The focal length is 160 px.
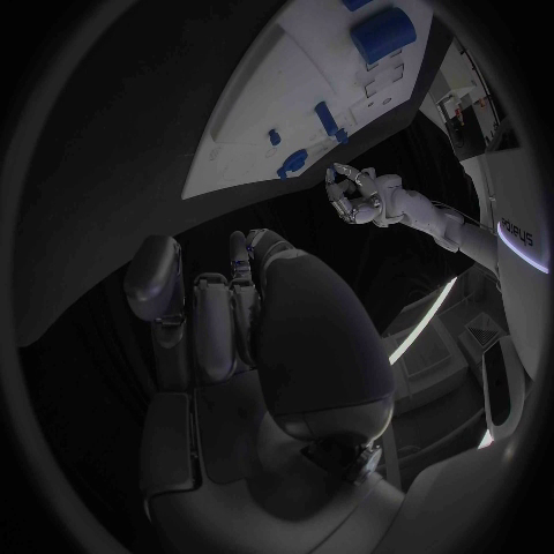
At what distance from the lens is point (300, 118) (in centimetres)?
16.7

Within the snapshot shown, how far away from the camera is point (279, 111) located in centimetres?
13.7

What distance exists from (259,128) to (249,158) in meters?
0.08

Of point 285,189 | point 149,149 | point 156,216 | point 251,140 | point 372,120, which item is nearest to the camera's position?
point 149,149

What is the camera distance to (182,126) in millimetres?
108

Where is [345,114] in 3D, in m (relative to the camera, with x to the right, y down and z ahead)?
(0.137, -0.246, 0.214)

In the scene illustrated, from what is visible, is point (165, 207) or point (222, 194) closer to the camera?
point (165, 207)

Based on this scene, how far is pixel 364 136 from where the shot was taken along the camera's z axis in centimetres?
38.2

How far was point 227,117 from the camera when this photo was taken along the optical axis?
11.0 cm

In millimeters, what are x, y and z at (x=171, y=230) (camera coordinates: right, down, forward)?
(-215, -79, 282)

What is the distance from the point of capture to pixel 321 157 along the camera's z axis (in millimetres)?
414

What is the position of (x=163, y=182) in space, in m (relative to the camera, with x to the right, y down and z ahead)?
(-0.140, -0.096, 0.155)

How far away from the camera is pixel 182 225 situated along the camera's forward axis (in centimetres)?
30.3

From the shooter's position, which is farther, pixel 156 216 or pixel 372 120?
pixel 372 120

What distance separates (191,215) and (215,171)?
12.4 centimetres

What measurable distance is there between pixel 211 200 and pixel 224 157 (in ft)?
0.41

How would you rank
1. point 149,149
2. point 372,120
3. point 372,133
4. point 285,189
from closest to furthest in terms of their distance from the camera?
point 149,149 < point 372,120 < point 372,133 < point 285,189

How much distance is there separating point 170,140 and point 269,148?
165 mm

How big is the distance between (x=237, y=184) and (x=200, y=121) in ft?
0.56

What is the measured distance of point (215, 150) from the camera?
0.16 meters

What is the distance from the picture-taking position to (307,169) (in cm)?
46.5

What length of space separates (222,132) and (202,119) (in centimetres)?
2.5

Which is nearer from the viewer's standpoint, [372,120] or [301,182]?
[372,120]
